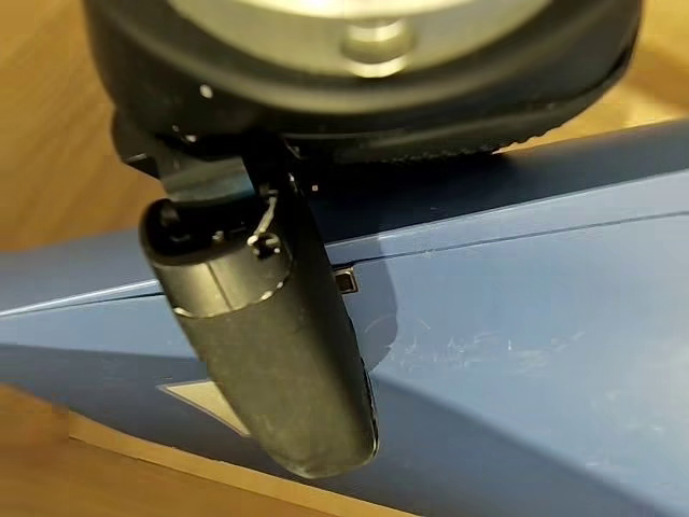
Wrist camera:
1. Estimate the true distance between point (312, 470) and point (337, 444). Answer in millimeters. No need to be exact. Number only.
11
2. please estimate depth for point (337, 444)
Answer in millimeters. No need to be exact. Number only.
78
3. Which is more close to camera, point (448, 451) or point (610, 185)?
point (610, 185)
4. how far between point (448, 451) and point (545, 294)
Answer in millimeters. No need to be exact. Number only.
87
